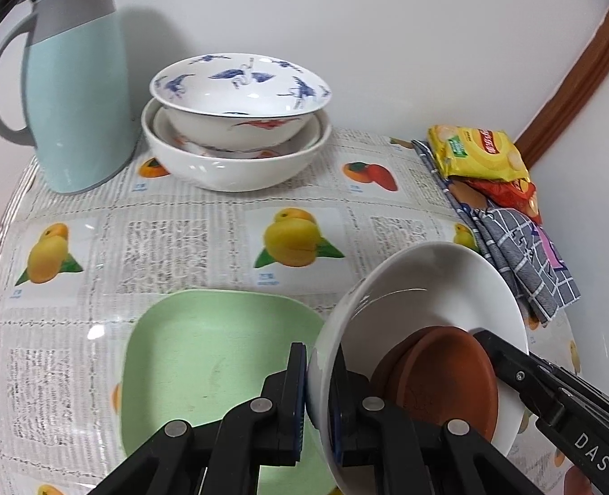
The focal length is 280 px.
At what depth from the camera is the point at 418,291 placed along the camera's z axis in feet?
0.413

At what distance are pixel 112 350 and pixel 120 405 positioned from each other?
61mm

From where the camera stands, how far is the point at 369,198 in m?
0.323

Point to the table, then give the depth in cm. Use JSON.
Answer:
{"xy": [184, 237], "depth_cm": 22.7}

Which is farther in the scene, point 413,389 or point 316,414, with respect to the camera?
point 413,389

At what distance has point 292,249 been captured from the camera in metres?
0.246

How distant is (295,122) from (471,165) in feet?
1.009

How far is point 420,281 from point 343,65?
353mm

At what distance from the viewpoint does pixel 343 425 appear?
65 millimetres

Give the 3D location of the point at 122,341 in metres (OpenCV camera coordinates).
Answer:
(-0.137, 0.065, 0.163)

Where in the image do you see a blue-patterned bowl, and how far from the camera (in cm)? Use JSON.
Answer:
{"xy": [238, 89], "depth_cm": 29.9}

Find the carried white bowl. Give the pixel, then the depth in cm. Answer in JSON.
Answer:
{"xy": [431, 300], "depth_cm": 12.9}

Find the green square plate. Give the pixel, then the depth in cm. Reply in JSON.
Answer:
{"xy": [211, 373], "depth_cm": 16.3}

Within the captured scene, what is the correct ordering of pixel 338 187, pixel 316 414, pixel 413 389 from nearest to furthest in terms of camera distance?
pixel 316 414, pixel 413 389, pixel 338 187

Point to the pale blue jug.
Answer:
(77, 102)

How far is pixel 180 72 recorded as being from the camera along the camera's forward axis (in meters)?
0.238

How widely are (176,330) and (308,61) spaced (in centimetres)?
36.2

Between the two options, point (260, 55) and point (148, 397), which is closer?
point (148, 397)

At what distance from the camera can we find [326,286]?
0.238 metres

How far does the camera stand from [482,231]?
0.333 metres

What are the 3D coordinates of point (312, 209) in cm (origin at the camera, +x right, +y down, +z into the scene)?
(0.8, -3.9, 28.1)

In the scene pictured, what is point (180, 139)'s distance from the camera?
226 mm

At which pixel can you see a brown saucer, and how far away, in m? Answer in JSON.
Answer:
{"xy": [445, 382], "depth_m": 0.108}
